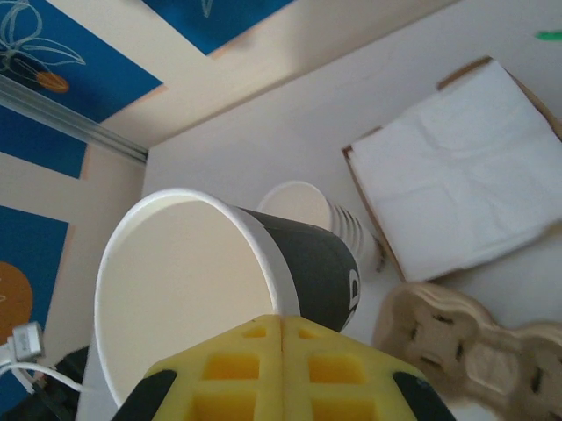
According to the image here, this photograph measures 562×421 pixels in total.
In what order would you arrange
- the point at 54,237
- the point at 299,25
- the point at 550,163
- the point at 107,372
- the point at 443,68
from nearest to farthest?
the point at 107,372
the point at 550,163
the point at 443,68
the point at 299,25
the point at 54,237

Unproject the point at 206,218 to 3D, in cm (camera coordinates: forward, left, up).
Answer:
(14.2, 3.0, -0.3)

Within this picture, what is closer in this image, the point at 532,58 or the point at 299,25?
the point at 532,58

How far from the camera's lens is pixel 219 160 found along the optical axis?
28.55 inches

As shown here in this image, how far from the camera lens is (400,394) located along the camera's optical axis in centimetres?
5.7

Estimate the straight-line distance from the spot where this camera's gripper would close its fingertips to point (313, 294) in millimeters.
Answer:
29

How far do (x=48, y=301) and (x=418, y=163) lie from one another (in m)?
0.741

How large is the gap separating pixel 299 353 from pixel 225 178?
0.644 metres

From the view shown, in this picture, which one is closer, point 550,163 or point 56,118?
point 550,163

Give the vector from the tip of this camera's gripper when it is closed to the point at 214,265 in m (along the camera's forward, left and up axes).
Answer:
(0.061, 0.030, 0.009)

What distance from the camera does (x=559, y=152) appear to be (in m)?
0.345

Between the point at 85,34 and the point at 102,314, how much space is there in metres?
0.636

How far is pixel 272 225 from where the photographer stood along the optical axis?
0.121m

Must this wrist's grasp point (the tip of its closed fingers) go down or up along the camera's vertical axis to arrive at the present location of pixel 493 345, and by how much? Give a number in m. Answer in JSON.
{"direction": "down", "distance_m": 0.084}

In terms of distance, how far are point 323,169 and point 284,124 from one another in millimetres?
141

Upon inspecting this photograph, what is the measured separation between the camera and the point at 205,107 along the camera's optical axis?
773 millimetres

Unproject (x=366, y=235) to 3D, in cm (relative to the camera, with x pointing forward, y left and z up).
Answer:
(38.3, -9.7, -2.8)

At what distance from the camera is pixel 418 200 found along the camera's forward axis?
0.411m

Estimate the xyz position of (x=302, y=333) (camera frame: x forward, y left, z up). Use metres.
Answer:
(0.081, -0.005, -0.029)

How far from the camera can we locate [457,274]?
15.79 inches

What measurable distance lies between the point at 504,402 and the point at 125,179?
0.894 meters

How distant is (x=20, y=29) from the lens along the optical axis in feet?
1.923

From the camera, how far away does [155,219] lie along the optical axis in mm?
134

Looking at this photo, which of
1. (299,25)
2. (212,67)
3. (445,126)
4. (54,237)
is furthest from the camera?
(54,237)

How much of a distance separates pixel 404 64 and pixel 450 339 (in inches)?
15.81

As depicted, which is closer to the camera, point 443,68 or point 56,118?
point 443,68

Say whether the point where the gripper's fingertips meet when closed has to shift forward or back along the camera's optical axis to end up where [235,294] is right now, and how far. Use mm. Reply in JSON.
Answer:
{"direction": "forward", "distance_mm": 66}
